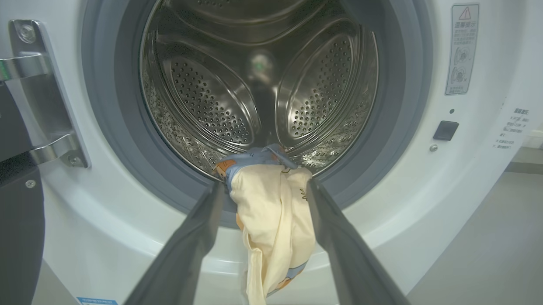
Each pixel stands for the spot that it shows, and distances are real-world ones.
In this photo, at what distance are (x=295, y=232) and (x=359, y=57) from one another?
18.96 inches

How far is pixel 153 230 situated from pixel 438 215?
1.276 ft

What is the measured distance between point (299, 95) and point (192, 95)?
283mm

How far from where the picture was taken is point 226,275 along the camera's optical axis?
1.095 feet

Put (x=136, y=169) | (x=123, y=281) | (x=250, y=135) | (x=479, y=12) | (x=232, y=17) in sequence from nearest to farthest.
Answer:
(x=479, y=12) < (x=136, y=169) < (x=123, y=281) < (x=232, y=17) < (x=250, y=135)

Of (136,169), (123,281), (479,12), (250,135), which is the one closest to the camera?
(479,12)

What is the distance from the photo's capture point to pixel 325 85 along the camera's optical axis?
587mm

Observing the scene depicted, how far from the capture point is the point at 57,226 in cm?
27.6

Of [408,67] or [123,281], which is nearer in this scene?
[408,67]

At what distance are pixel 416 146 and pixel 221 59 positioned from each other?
0.46 m

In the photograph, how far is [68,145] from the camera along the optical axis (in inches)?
8.89

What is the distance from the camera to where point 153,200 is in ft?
0.93

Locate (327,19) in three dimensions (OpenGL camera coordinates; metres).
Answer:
(0.127, 0.303, -0.500)

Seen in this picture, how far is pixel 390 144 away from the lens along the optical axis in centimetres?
24.3

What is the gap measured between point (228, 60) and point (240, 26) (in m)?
0.08

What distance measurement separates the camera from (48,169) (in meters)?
0.24

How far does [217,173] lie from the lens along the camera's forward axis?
0.35m

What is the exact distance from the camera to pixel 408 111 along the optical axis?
0.737ft

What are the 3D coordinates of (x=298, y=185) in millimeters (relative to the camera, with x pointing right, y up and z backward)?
(36, -45, -297)

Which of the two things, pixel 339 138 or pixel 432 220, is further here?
pixel 339 138

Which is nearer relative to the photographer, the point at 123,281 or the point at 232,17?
the point at 123,281

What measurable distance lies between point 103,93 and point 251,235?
0.22 metres

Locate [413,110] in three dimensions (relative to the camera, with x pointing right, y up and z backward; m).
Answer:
(0.146, 0.044, -0.224)
